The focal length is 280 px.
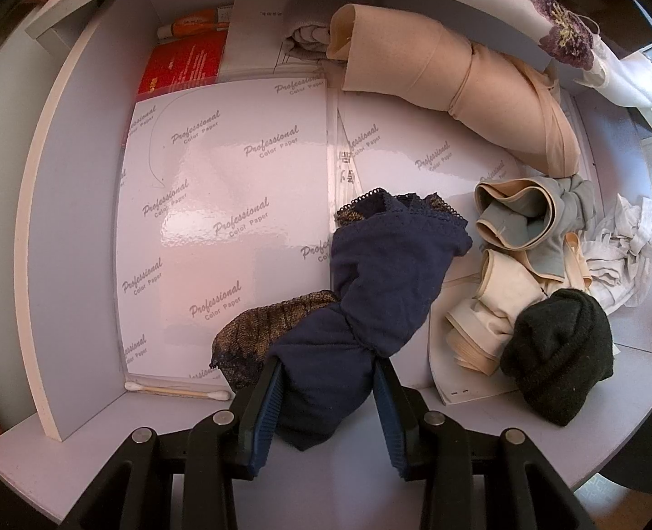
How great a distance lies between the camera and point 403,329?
0.341 feet

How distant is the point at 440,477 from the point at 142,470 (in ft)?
0.234

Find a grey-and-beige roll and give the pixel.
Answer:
(524, 218)

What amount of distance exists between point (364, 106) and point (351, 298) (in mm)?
128

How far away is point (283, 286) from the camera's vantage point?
148mm

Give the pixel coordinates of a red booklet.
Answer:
[180, 62]

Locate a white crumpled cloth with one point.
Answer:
(626, 254)

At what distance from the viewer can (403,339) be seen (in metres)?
0.105

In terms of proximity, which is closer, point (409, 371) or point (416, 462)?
point (416, 462)

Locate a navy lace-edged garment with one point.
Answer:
(378,285)

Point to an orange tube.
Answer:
(192,21)

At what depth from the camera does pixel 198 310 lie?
0.143 meters

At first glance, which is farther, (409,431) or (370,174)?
(370,174)

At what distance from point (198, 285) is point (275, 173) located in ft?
0.250

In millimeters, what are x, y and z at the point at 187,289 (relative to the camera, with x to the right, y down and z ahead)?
(-78, 13, 144)

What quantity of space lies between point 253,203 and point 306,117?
0.064m

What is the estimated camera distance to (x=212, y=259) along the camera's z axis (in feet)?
0.481

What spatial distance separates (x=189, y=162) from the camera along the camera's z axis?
0.148 meters

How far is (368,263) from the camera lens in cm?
11.3

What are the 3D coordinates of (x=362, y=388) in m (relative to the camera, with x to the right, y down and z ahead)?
(0.015, 0.050, 0.105)

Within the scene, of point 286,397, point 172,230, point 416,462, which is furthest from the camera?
point 172,230

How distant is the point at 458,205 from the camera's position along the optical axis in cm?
16.1

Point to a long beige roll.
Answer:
(471, 77)
